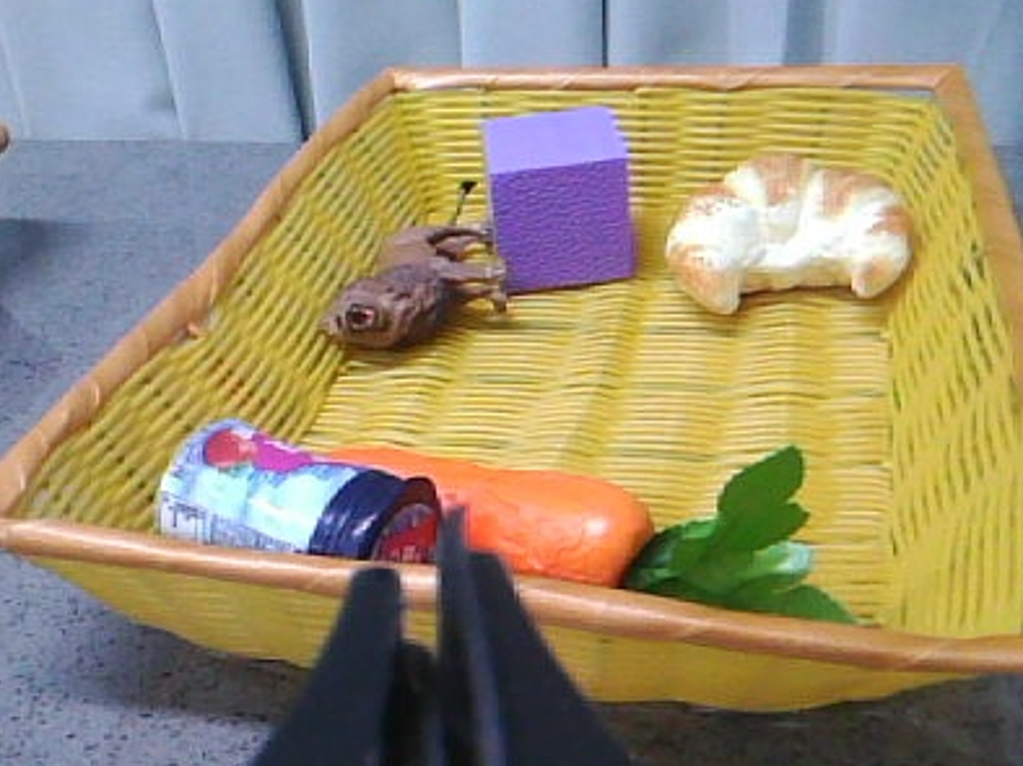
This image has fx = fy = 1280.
Operator: Is the purple block at <556, 164> too wide relative to a 100 mm gripper opening? Return a boolean.
Robot: False
Operator: To reach the yellow basket at <915, 393> in this image, which way should the purple block at <556, 164> go vertically?
Robot: Down
Operator: Seen from the wrist camera, is moving the yellow basket at <915, 393> toward the purple block at <556, 164> a move to the right or to the left?
Robot: Left
